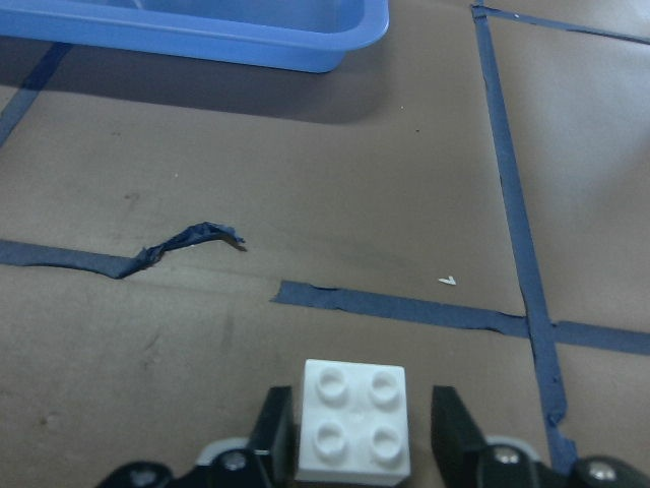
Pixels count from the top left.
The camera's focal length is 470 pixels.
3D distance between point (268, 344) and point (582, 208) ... 0.166 m
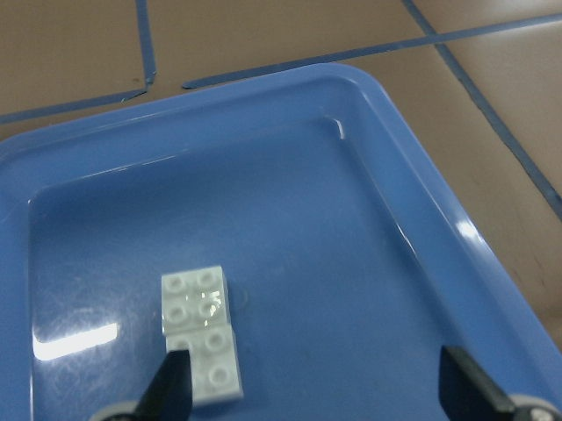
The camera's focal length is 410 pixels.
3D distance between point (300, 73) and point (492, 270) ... 0.174 m
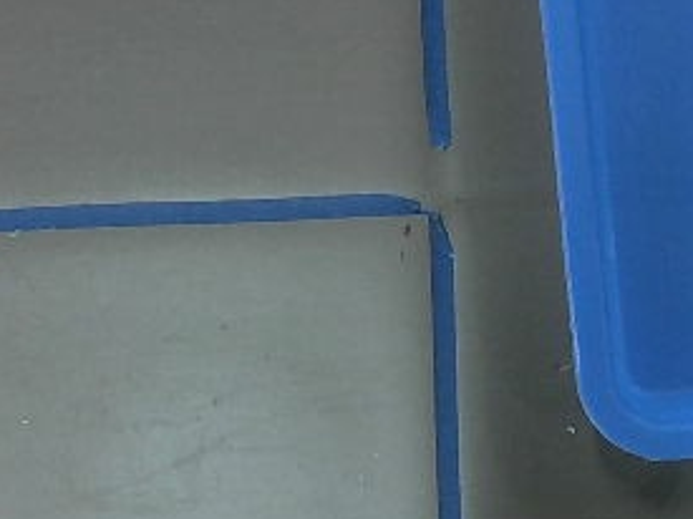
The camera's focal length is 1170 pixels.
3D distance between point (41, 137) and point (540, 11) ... 0.225 m
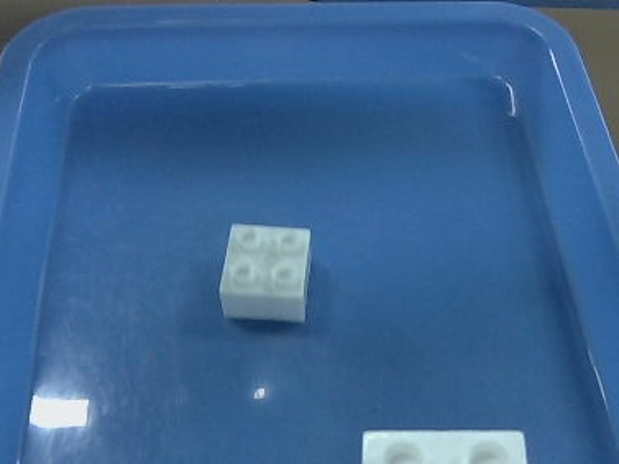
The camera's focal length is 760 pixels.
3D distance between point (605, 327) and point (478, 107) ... 0.134 m
